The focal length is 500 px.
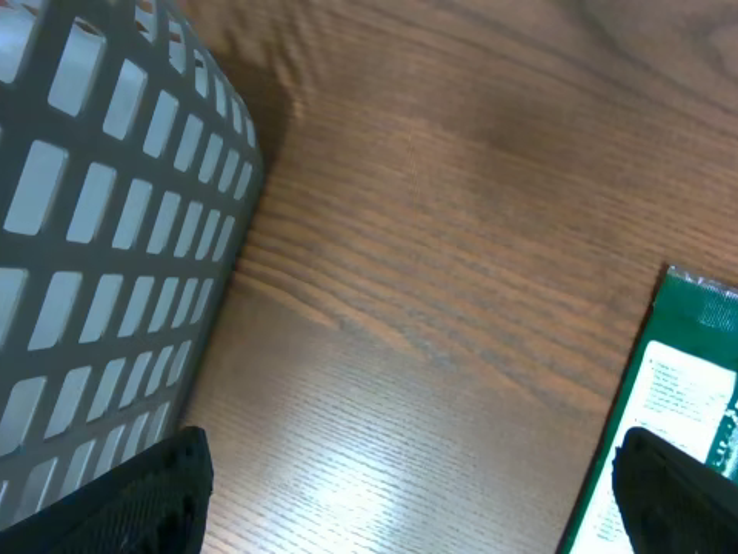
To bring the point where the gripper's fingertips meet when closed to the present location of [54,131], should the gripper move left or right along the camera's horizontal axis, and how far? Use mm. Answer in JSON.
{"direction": "left", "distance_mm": 94}

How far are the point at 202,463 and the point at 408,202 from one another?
24.3 cm

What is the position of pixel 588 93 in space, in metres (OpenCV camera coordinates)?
(0.138, -0.116, 0.302)

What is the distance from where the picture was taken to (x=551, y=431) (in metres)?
0.293

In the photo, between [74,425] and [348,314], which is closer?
[74,425]

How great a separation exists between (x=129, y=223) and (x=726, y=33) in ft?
1.146

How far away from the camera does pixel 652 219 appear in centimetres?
29.0

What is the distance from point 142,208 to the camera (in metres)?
0.197

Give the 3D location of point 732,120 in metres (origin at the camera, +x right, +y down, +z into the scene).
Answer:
(0.222, -0.095, 0.285)

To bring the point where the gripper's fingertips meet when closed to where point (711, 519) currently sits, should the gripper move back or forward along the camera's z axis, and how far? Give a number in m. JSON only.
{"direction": "back", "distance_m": 0.033}

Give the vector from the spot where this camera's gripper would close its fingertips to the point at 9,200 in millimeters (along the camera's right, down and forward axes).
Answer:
(-102, -54, 44)

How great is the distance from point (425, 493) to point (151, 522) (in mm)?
254

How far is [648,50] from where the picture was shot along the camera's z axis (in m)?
0.297

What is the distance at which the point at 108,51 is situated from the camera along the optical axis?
155mm

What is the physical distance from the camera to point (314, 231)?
32.9 cm

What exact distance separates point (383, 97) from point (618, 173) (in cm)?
15.7

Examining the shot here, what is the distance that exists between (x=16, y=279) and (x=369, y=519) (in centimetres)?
24.2

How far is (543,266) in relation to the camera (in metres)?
0.301

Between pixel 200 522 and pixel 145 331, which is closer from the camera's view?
pixel 200 522

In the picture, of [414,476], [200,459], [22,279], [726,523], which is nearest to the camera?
[726,523]

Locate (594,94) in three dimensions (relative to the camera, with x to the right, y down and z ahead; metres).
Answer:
(0.141, -0.114, 0.302)

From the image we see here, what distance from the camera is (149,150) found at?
190 millimetres

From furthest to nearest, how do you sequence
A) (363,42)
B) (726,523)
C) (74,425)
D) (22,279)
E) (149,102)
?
(363,42)
(74,425)
(149,102)
(22,279)
(726,523)

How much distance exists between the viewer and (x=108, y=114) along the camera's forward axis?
16.3 centimetres

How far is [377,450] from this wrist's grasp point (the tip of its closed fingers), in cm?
23.0

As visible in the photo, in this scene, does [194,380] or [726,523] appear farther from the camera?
[194,380]

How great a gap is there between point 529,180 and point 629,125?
0.070 meters
